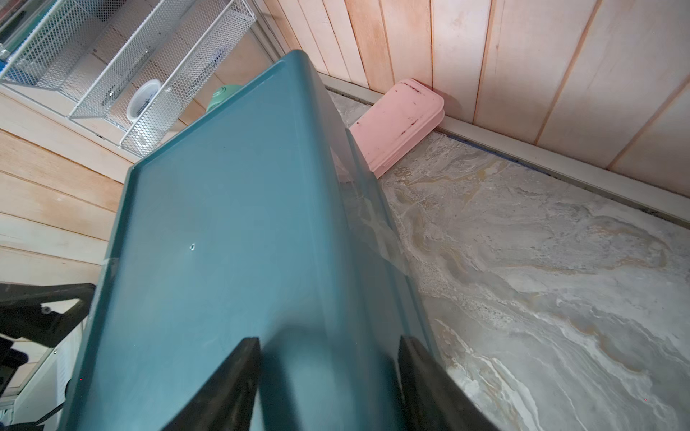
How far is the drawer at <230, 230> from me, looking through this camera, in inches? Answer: 5.1
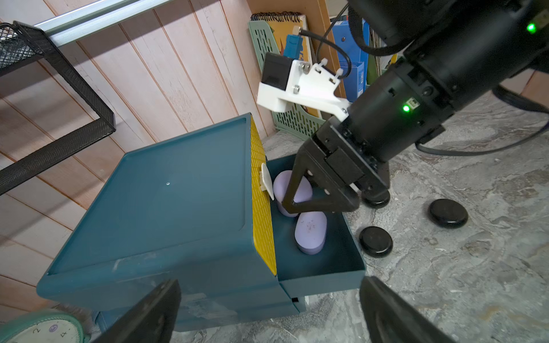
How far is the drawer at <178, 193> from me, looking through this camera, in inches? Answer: 7.7
